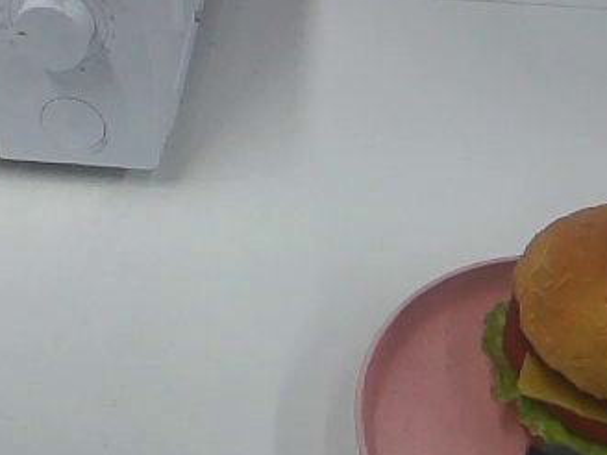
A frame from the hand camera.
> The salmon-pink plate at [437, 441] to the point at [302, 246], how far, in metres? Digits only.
0.142
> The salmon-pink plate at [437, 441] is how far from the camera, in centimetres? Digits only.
41.7
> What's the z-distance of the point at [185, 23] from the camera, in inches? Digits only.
22.7
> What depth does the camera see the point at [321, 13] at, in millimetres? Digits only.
691
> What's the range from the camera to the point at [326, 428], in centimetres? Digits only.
42.5
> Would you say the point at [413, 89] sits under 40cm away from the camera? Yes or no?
no
